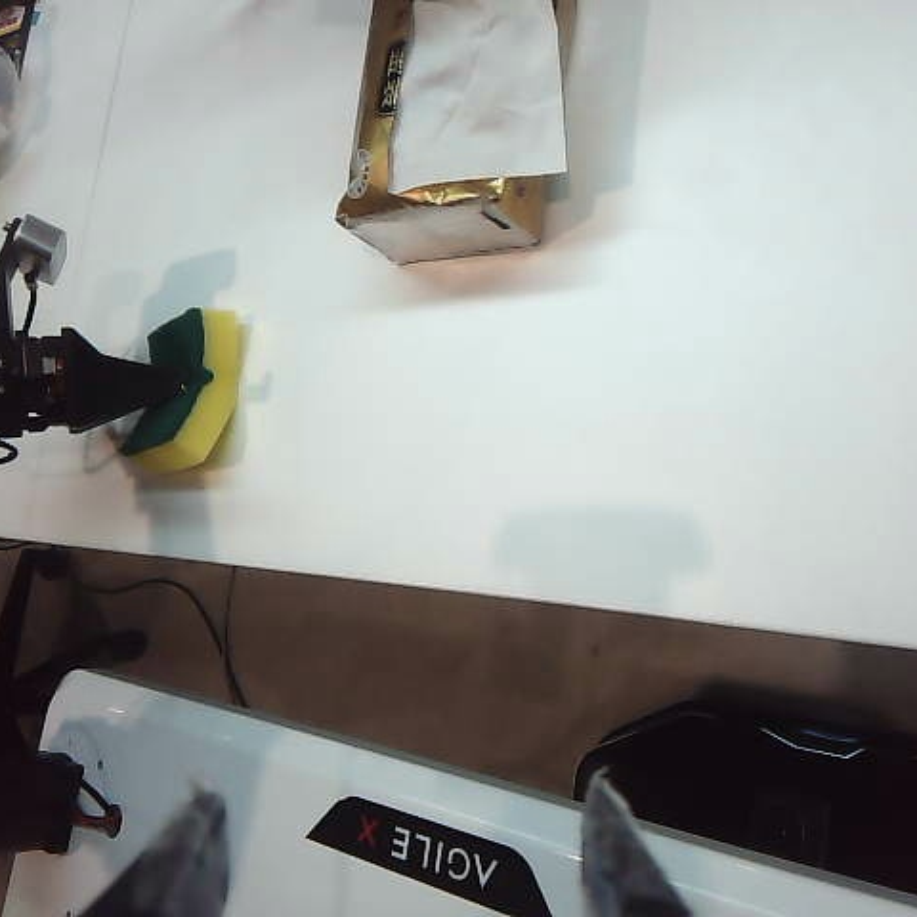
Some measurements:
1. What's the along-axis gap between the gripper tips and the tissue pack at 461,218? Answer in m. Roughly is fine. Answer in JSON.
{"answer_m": 0.36}
